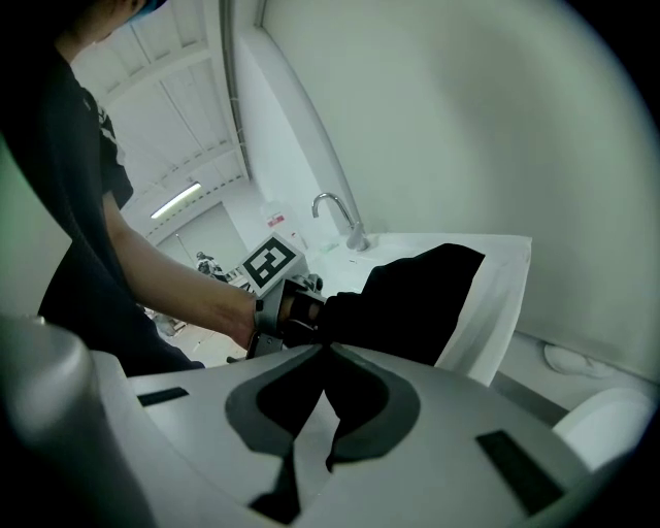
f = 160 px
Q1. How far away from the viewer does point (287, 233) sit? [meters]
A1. 1.712 m.

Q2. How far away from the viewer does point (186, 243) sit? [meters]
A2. 3.411 m.

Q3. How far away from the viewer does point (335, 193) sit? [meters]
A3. 0.775 m.

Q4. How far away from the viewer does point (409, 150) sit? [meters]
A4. 0.400 m.

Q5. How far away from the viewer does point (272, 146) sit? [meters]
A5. 1.018 m.

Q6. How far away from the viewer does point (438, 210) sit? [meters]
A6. 0.436 m.

